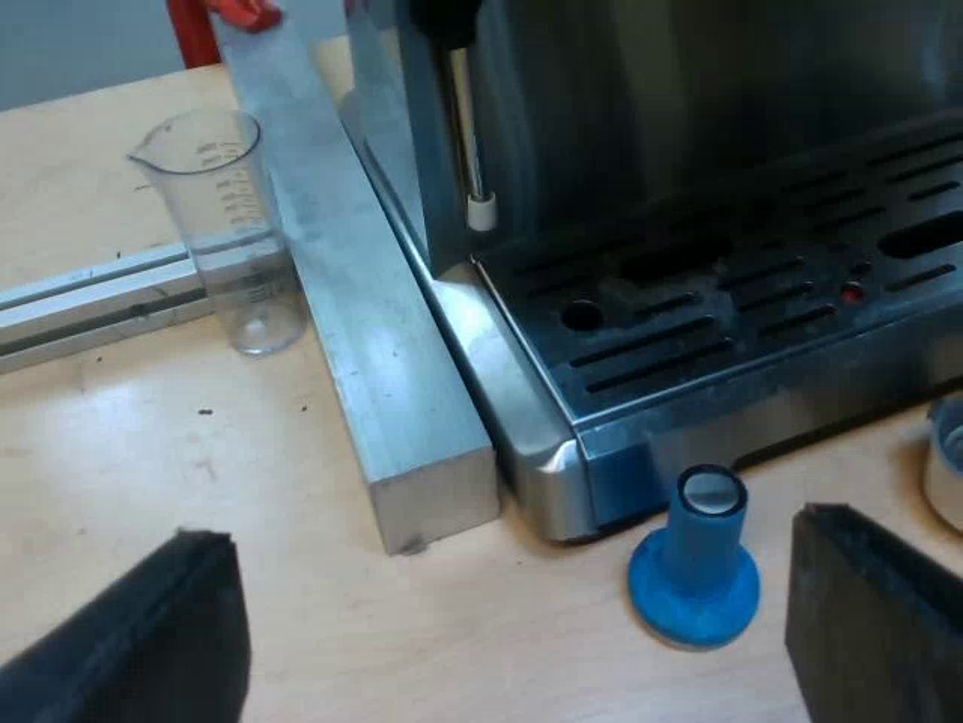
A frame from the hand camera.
From the image, the width of the blue tamper at (695, 565) is estimated at 5 centimeters.
Along the camera's viewing axis, the blue tamper at (695, 565) is 33 centimeters out.
The segment joining the grey rail at (91, 295) and the pale wooden table at (181, 437) has a length of 9 centimeters.
